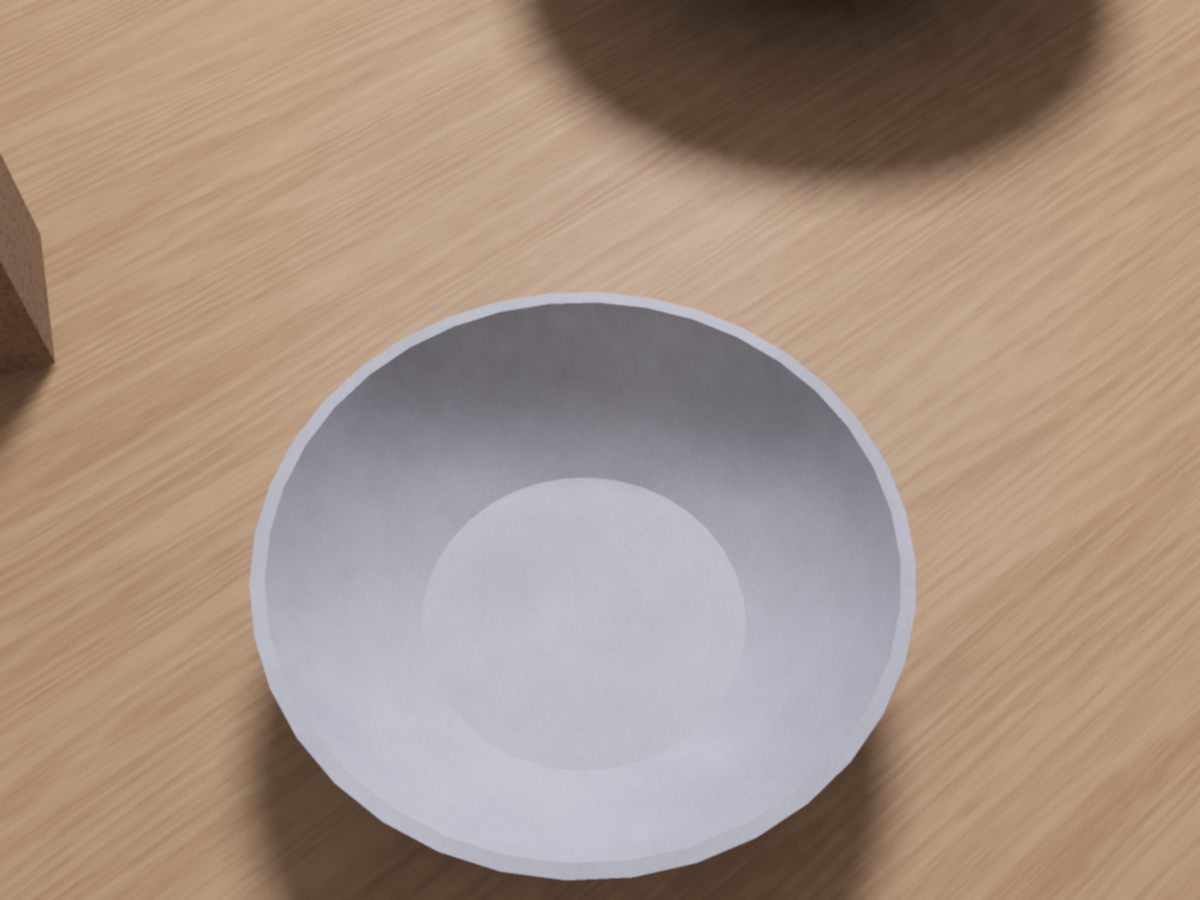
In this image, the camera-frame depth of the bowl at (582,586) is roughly 30.5 centimetres.
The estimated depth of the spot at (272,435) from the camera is 33.2 centimetres.
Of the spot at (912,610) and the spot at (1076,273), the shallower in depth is the spot at (912,610).
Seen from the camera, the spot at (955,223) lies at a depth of 37.3 centimetres.
